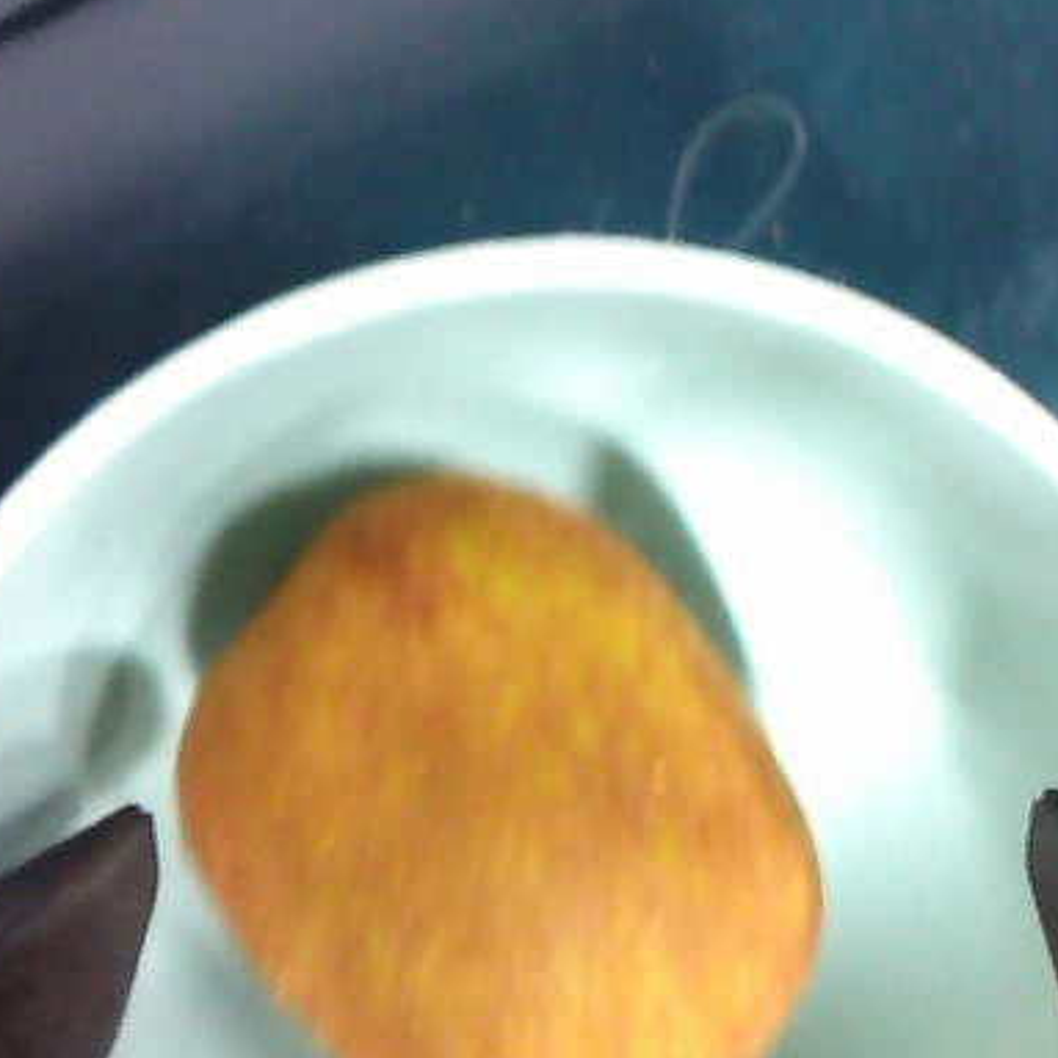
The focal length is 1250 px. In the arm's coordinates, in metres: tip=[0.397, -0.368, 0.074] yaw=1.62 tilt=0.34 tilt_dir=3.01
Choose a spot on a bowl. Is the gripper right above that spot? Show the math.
Bowl: at (959, 633)
Going straight down, the gripper lands at: (608, 833)
Gap right in the image ≈ 0.041 m
Gap up in the image ≈ 0.017 m
Image right, in the arm's axes = (cos(yaw), sin(yaw)) = (cos(1.62), sin(1.62)) = (-0.049, 0.999)
Image up, in the arm's axes = (-sin(yaw), cos(yaw)) = (-0.999, -0.049)
Move = gap right * image right + gap up * image up = 0.041 * (-0.049, 0.999) + 0.017 * (-0.999, -0.049) = (-0.019, 0.040) m
New position = tip + move = (0.397, -0.368) + (-0.019, 0.040) = (0.378, -0.328) m
Distance to move = sqrt((-0.019)^2 + 0.040^2) = 0.044 m
Lined up (within 0.02 m)? 0.044 >= 0.02, so no
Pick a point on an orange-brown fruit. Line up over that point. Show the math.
Orange-brown fruit: at (501, 841)
Going straight down, the gripper lands at: (608, 833)
Gap right in the image ≈ -0.011 m
Gap up in the image ≈ 0.001 m
Image right, in the arm's axes = (cos(yaw), sin(yaw)) = (cos(1.62), sin(1.62)) = (-0.049, 0.999)
Image up, in the arm's axes = (-sin(yaw), cos(yaw)) = (-0.999, -0.049)
Move = gap right * image right + gap up * image up = -0.011 * (-0.049, 0.999) + 0.001 * (-0.999, -0.049) = (0.000, -0.011) m
New position = tip + move = (0.397, -0.368) + (0.000, -0.011) = (0.397, -0.379) m
Distance to move = sqrt(0.000^2 + (-0.011)^2) = 0.011 m
Lined up to begin with (within 0.02 m)? 0.011 < 0.02, so yes
